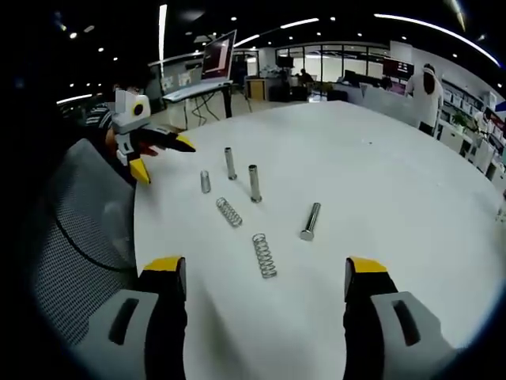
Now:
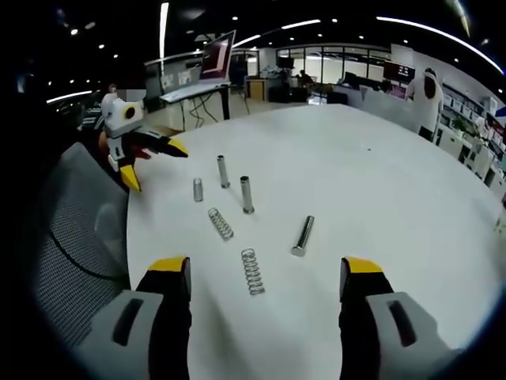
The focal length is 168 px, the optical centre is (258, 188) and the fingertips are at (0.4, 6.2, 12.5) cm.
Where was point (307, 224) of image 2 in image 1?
[313, 210]
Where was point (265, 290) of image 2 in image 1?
[277, 273]
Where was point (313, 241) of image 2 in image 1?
[320, 226]
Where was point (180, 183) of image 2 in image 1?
[187, 176]
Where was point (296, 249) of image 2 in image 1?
[304, 233]
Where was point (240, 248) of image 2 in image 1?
[251, 234]
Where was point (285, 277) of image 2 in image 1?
[295, 261]
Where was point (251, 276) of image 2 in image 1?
[262, 260]
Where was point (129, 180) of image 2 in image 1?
[138, 173]
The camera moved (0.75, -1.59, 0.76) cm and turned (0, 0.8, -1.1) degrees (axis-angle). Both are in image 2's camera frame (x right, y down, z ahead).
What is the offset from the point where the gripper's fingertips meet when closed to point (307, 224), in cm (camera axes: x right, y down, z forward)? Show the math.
Match in image 1: (313, 210)
Lens distortion: small
Corrected for the turn = (313, 210) rotated by (0, -0.8, 1.1) degrees = (310, 211)
Shift in y = 211 - 224 = -13 px
Pixels from centre = 211 - 188 = 23 px
Depth = (focal length * move down - pixels from centre * move ahead) / shift = (168 * (-1.59) - 23 * 0.76) / (-13) = (-267.12 - 17.48) / (-13) = -284.6 / (-13) = 21.9 cm
Right of the camera ~ 6.6 cm
Down from the camera ~ 4.9 cm
From the fingertips = (right, down, depth) - fingertips = (6.6, 4.9, 21.9) - (0.4, 6.2, 12.5) = (6.2, -1.3, 9.4) cm
If I closed now, would that point be between the fingertips? no
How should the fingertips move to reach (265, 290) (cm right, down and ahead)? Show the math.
Match in image 1: (277, 273)
Lens distortion: too large to triangulate
Depth ~ 15.2 cm
Right of the camera ~ 0.7 cm
Down from the camera ~ 10.6 cm
From the fingertips = (right, down, depth) - fingertips = (0.7, 10.6, 15.2) - (0.4, 6.2, 12.5) = (0.3, 4.4, 2.7) cm
If I closed now, would that point be between the fingertips? no
